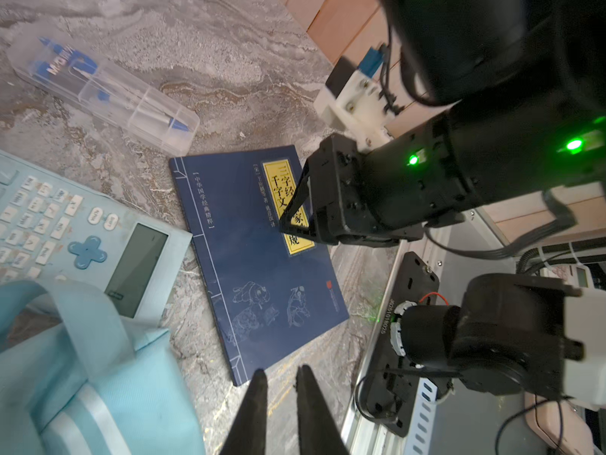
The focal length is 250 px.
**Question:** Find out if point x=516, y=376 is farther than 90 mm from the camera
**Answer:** Yes.

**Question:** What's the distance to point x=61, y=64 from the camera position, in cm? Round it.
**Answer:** Approximately 19 cm.

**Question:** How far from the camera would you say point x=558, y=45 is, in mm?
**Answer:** Approximately 94 mm.

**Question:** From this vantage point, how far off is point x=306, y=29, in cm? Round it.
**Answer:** Approximately 42 cm.

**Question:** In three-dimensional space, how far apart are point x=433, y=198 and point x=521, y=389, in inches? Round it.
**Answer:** Approximately 7 in.

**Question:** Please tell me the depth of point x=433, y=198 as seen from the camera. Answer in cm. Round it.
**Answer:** Approximately 15 cm.

